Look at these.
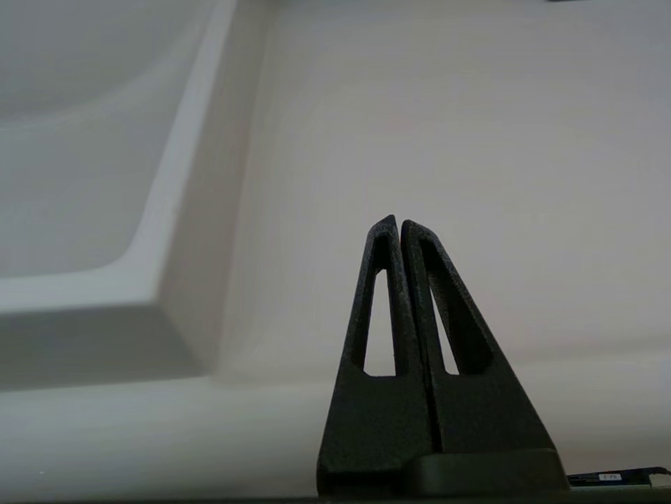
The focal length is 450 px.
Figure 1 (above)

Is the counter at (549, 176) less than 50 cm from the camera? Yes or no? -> Yes
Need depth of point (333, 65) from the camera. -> That's 36 cm.
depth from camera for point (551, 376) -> Approximately 18 cm.
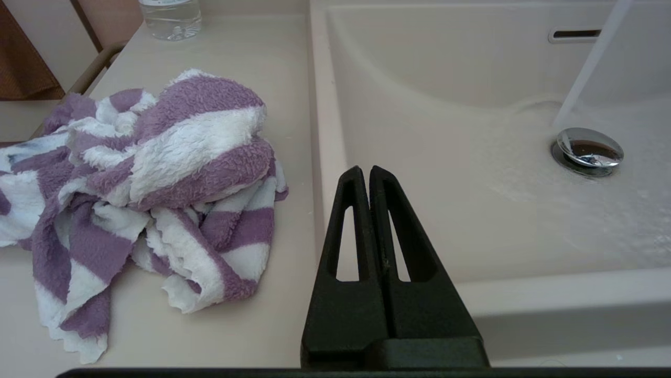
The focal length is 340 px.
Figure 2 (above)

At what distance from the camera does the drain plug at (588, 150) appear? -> 38 cm or so.
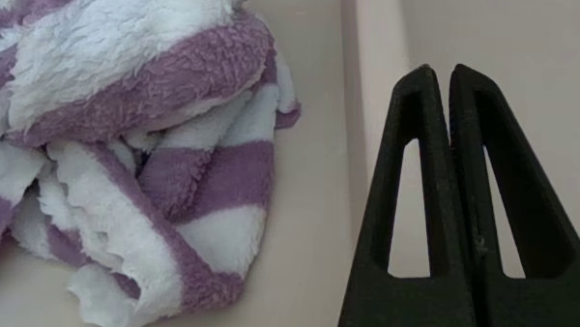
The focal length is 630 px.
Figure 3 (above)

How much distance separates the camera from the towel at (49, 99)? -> It's about 19 cm away.
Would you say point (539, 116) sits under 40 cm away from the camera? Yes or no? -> Yes
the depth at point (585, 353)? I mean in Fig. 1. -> It's roughly 19 cm from the lens.
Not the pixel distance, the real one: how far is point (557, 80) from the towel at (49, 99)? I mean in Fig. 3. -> About 26 cm, straight-line.
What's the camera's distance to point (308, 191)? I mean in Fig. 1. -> 28 cm, roughly.
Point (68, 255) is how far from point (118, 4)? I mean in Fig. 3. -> Approximately 8 cm.
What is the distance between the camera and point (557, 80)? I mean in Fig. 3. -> The camera is 33 cm from point (557, 80).
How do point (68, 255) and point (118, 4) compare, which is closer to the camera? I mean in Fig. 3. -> Point (118, 4) is nearer the lens.
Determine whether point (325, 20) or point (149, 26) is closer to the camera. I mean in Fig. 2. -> Looks like point (325, 20).
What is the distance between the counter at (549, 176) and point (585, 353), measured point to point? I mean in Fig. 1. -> Approximately 12 cm.
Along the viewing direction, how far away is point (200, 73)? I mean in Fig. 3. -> Close to 20 cm.
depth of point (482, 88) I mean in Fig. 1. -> Point (482, 88) sits about 32 cm away.
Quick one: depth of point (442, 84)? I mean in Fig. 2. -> Around 43 cm.
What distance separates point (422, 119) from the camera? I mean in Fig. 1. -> It's 31 cm away.
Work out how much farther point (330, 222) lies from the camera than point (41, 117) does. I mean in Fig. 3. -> I'd say 3 cm.
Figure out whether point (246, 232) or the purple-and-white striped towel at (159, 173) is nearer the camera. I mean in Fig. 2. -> The purple-and-white striped towel at (159, 173) is nearer.
